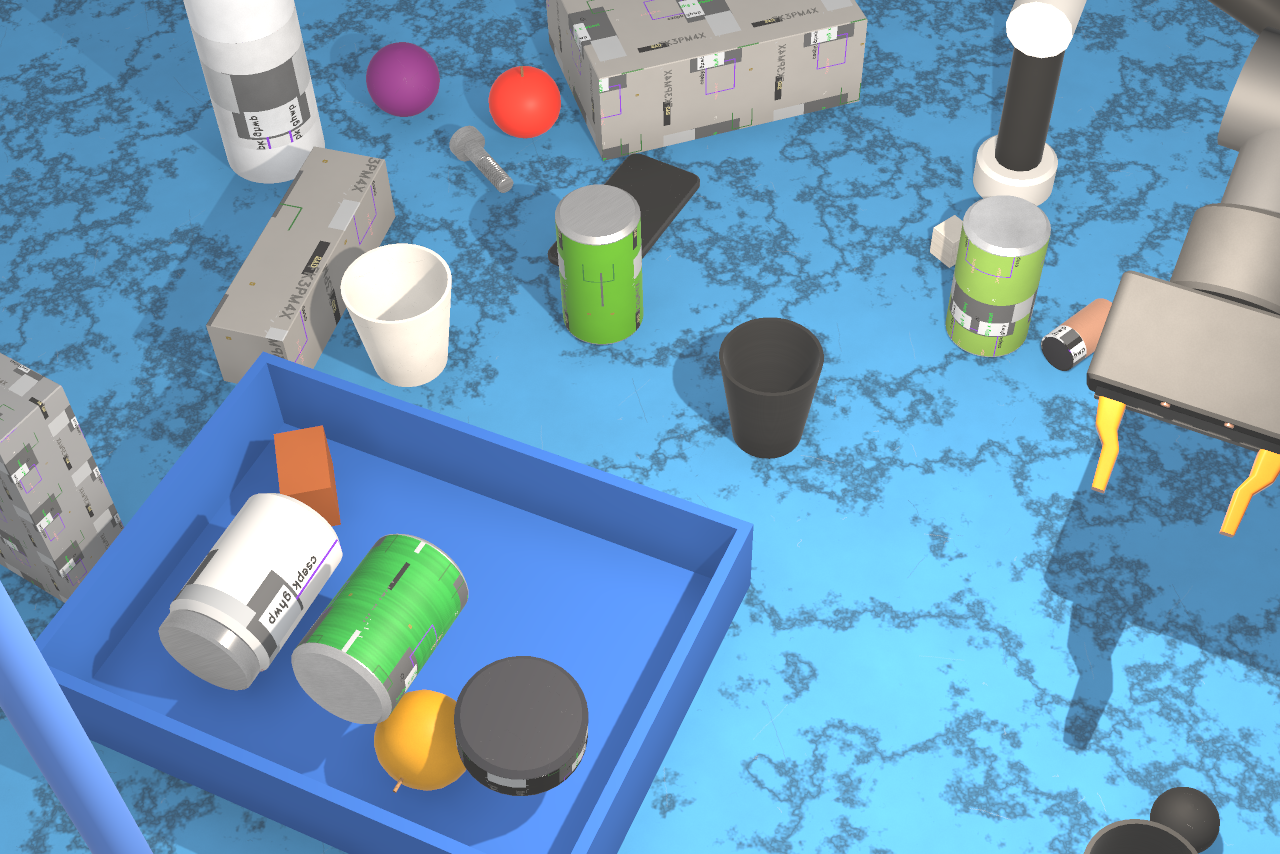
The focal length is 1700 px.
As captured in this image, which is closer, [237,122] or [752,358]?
[752,358]

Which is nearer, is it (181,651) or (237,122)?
(181,651)

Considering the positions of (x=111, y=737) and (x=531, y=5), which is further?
(x=531, y=5)

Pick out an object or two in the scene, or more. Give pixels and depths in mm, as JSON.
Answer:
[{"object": "bolt", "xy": [474, 151], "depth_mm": 1503}, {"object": "cup", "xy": [401, 296], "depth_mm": 1369}]

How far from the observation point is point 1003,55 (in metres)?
1.605

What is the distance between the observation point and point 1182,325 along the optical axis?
90.5 centimetres

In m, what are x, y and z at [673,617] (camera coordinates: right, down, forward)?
(0.024, 0.136, 1.216)

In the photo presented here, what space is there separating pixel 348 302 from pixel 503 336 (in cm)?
14.7

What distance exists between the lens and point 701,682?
1184 mm

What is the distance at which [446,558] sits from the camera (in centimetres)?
112.8

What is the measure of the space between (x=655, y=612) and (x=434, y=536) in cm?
17.8

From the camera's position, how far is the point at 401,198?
149.9 centimetres

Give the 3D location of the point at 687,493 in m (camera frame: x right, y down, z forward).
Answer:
(0.036, 0.050, 1.289)

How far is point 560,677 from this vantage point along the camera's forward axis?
1089 mm

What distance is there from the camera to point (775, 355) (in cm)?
130.2

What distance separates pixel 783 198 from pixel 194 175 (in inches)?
20.71

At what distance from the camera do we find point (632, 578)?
1.238 metres

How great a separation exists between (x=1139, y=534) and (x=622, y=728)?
0.412 m
